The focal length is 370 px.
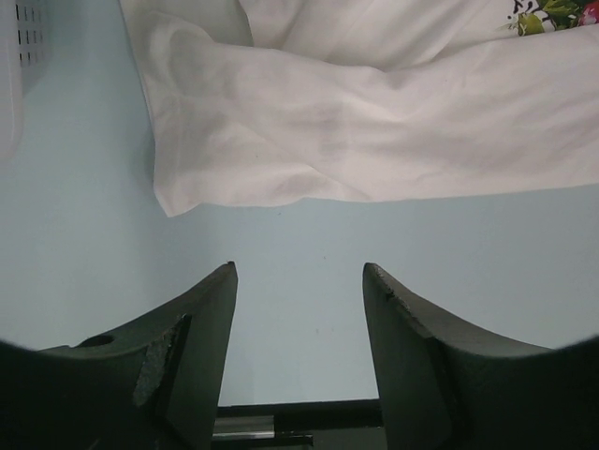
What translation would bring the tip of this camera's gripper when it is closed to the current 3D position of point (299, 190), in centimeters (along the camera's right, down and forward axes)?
(0.0, -4.4, 11.1)

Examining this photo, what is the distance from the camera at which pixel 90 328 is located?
1.031 feet

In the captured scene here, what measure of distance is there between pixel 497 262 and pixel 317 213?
168 millimetres

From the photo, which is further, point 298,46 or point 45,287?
point 45,287

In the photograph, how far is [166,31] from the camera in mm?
210

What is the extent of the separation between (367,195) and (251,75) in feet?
0.375

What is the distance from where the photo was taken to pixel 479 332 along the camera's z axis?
80 mm

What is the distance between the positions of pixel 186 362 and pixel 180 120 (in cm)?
19.0

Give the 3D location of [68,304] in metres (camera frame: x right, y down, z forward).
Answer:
(-0.195, 0.063, 0.302)

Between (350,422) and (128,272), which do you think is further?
(350,422)

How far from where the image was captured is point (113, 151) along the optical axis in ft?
0.830

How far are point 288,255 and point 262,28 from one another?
0.538ft

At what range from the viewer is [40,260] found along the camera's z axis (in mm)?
283

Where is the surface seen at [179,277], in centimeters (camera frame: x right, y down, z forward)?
(-10.1, 4.0, 29.9)

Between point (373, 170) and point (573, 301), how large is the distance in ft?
0.839

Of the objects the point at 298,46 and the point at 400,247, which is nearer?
the point at 298,46

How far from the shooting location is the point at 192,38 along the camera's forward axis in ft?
0.676

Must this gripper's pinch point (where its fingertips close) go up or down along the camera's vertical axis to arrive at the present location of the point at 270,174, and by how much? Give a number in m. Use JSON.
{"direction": "up", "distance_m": 0.054}

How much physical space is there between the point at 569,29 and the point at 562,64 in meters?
0.021

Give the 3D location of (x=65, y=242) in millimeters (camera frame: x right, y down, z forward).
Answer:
(-183, 11, 279)

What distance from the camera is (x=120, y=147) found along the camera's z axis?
0.252 m

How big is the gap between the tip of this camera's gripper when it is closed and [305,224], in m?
0.140

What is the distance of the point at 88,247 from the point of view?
282 mm

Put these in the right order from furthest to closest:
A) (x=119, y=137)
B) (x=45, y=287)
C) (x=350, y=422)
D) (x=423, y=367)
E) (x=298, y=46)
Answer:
(x=350, y=422)
(x=45, y=287)
(x=119, y=137)
(x=298, y=46)
(x=423, y=367)

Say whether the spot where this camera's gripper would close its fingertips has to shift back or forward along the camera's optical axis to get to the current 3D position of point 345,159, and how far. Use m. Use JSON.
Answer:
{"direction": "forward", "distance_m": 0.096}

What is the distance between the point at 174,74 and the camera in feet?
0.713

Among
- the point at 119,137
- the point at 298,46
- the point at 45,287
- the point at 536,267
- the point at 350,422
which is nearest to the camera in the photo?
the point at 298,46
